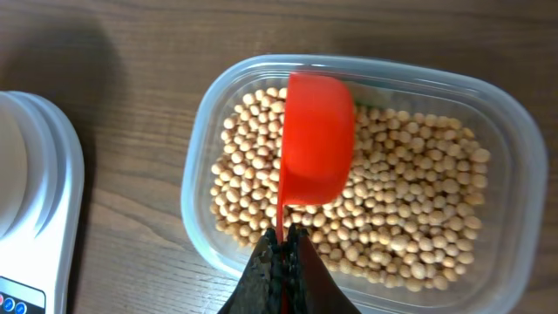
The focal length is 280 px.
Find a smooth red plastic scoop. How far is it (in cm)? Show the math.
Location: (318, 126)
Opposite edges: (281, 156), (350, 162)
Apparent size = √((350 − 281)² + (162 − 156)²) = 69 px
Actual size ≈ 2.8 cm
Distance = focal length × actual size / apparent size = 280 × 2.8 / 69 = 11.4 cm
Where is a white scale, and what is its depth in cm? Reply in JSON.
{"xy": [41, 156], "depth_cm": 21.9}
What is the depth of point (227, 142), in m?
0.160
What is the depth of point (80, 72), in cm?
26.2
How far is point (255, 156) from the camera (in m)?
0.158
